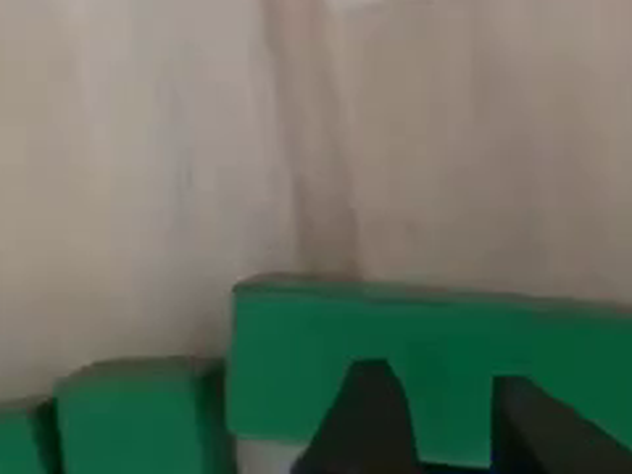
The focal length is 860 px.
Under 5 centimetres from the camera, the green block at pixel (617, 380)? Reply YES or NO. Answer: NO.
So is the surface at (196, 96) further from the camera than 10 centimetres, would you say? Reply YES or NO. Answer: YES.
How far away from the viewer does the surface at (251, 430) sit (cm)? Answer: I'd estimate 13.4 centimetres.
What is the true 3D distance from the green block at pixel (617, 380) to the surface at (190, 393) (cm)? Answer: It's about 6.5 centimetres.
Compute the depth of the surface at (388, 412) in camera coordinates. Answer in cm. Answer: 9.1 centimetres from the camera.
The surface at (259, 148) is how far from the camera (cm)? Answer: About 14.4 centimetres.
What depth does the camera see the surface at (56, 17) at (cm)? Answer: I'd estimate 15.2 centimetres.
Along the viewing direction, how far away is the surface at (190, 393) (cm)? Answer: Depth: 13.6 centimetres.
